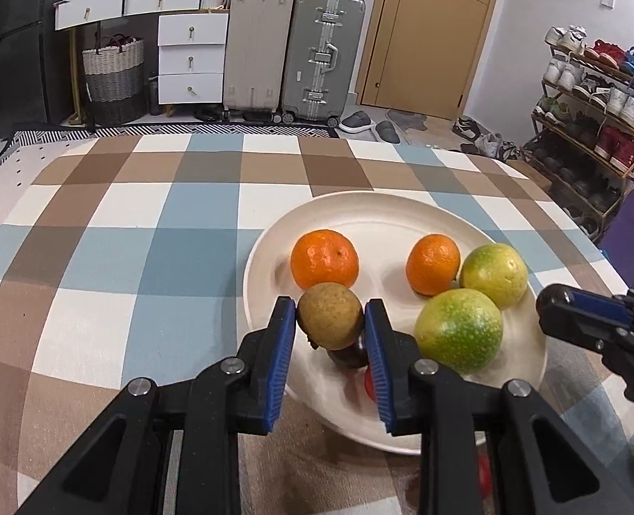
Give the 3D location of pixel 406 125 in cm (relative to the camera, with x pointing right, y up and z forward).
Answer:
(65.8, 96.6, 207.7)

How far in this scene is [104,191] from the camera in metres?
0.281

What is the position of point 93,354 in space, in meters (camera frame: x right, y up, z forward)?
(-0.150, -0.069, 0.162)

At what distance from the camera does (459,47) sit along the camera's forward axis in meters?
1.947

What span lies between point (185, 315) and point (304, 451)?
0.391 feet

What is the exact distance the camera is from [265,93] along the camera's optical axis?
1549 mm

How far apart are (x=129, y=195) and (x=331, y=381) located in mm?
271

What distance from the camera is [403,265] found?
0.852 feet

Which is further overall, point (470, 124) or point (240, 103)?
point (470, 124)

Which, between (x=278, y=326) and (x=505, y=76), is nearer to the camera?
(x=278, y=326)

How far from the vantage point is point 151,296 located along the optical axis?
20.7cm

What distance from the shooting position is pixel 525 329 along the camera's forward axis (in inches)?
8.07

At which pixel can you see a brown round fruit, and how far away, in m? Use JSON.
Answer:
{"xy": [330, 322], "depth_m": 0.126}

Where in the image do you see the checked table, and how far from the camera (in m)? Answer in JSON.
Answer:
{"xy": [135, 238], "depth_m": 0.243}

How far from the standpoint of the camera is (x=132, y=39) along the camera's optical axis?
1284 millimetres

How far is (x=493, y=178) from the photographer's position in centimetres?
44.9

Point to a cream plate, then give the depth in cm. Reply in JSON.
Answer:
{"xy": [388, 213], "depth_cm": 29.3}

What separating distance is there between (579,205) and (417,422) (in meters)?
1.937

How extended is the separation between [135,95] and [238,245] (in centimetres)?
186.8

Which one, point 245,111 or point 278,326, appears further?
point 245,111

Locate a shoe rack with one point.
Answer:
[601, 112]
